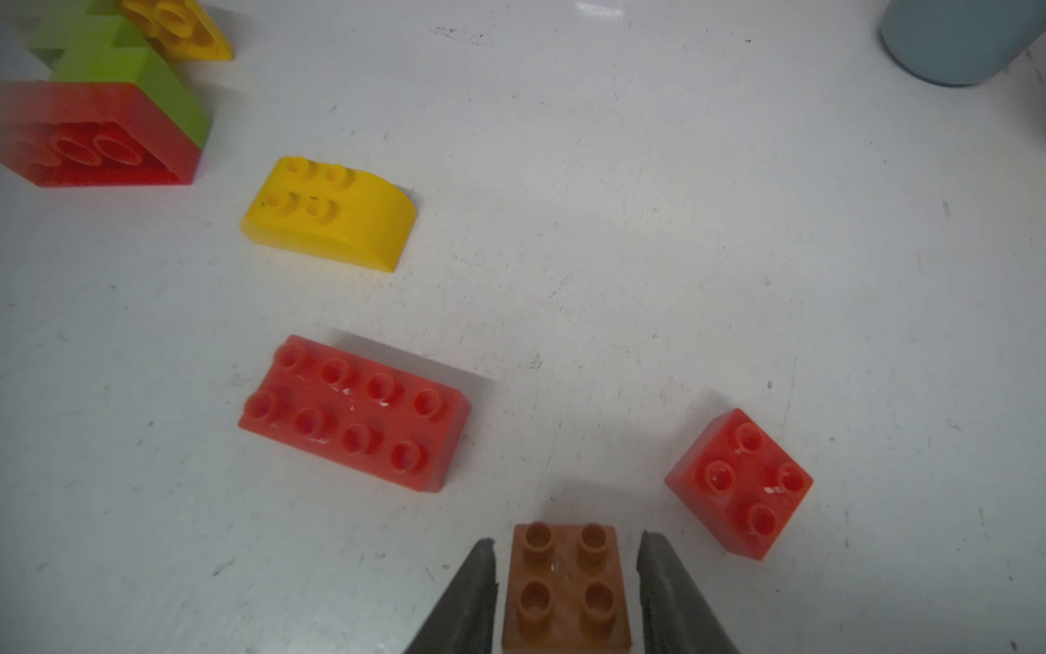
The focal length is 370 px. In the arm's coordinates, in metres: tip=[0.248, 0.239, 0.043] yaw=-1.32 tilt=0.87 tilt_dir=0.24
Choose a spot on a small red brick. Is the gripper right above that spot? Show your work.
Small red brick: pixel (737, 485)
Where the gripper would land: (553, 540)
Error right in the picture ≈ 0.057 m
Error up in the picture ≈ 0.016 m
Picture right, in the arm's axes = (cos(yaw), sin(yaw)) = (cos(-1.32), sin(-1.32)) = (0.248, -0.969)
Picture up, in the arm's axes = (-sin(yaw), cos(yaw)) = (0.969, 0.248)
Move = error right · picture right + error up · picture up = 0.057 · (0.248, -0.969) + 0.016 · (0.969, 0.248) = (0.030, -0.051) m
Target = tip + move = (0.248, 0.239) + (0.030, -0.051) = (0.278, 0.188) m
Distance to move = √(0.030² + (-0.051)²) = 0.059 m
Lined up (within 0.02 m)? 0.059 ≥ 0.02, so no
